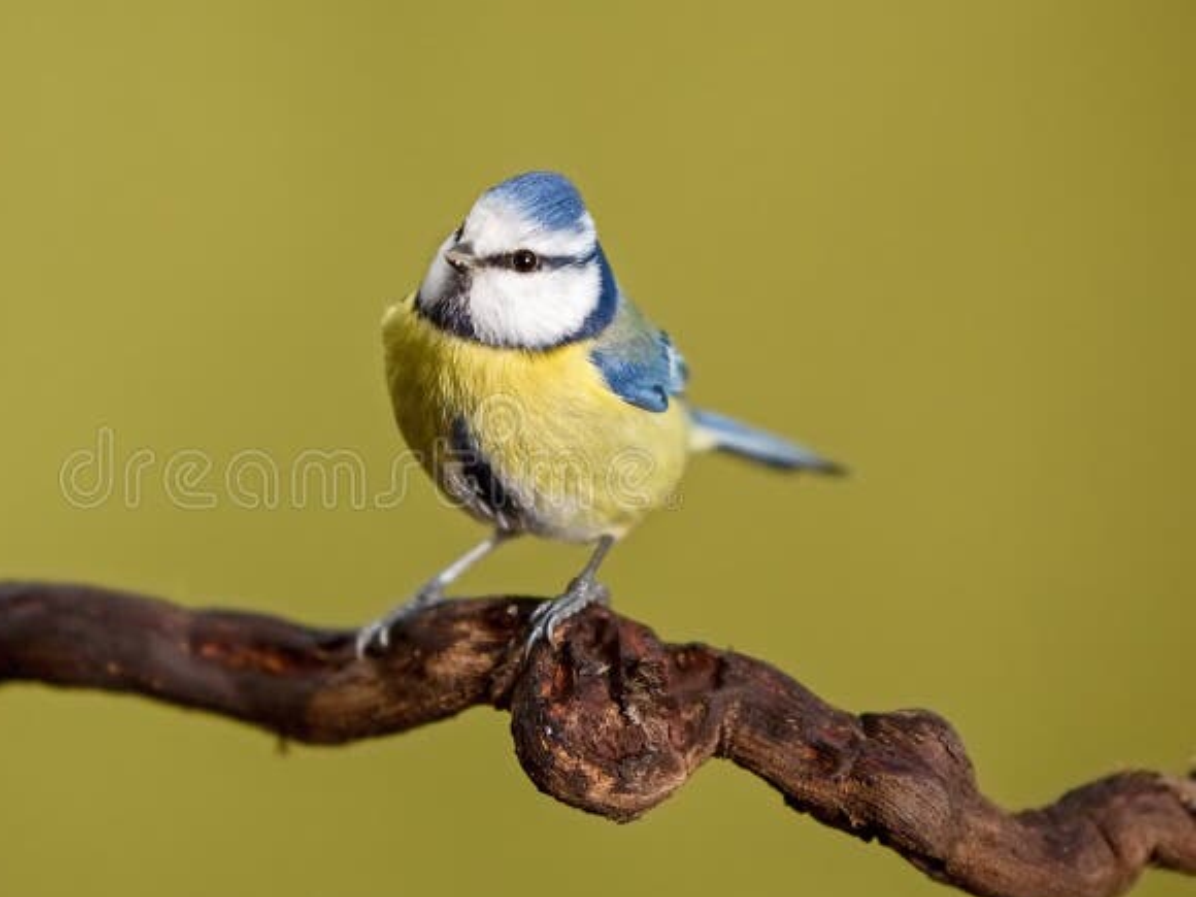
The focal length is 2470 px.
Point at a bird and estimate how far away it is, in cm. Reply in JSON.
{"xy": [545, 394], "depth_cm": 39.6}
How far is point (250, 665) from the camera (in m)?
0.409
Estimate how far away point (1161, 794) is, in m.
0.366
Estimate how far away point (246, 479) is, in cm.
50.6
